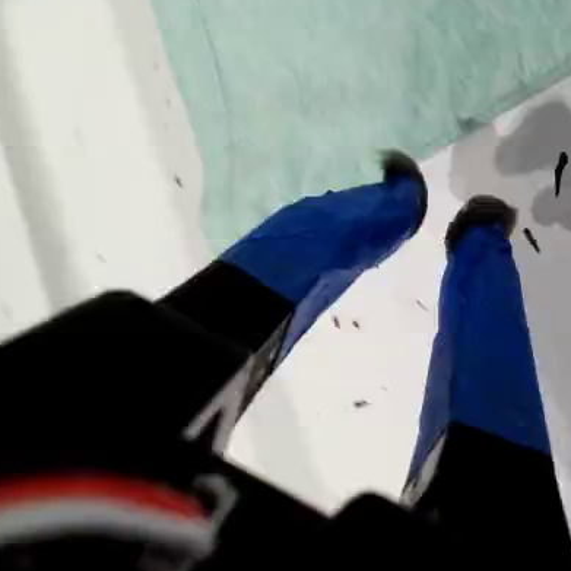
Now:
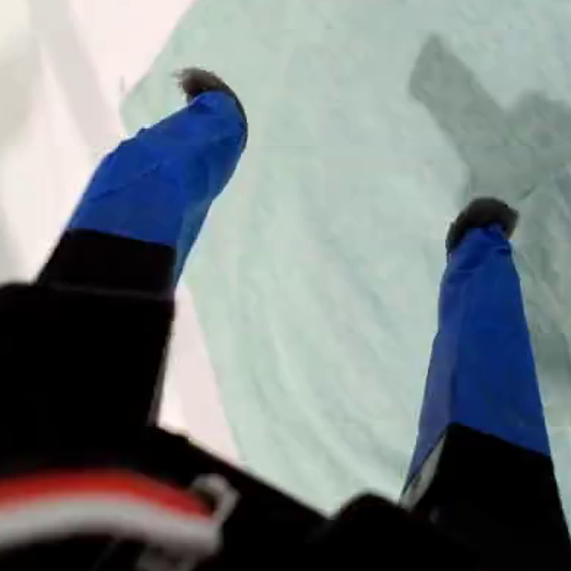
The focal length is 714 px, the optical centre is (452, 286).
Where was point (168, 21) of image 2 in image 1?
out of view
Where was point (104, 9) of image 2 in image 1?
out of view
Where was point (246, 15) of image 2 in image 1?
out of view
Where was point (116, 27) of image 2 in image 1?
out of view
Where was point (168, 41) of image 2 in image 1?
out of view
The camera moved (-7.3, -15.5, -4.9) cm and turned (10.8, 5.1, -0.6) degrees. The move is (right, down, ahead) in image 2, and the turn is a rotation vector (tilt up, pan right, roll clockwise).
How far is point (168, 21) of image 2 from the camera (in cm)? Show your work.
Match in image 1: out of view, so can't triangulate
Estimated depth: about 33.4 cm
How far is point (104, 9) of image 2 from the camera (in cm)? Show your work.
Match in image 1: out of view, so can't triangulate
Estimated depth: about 36.6 cm
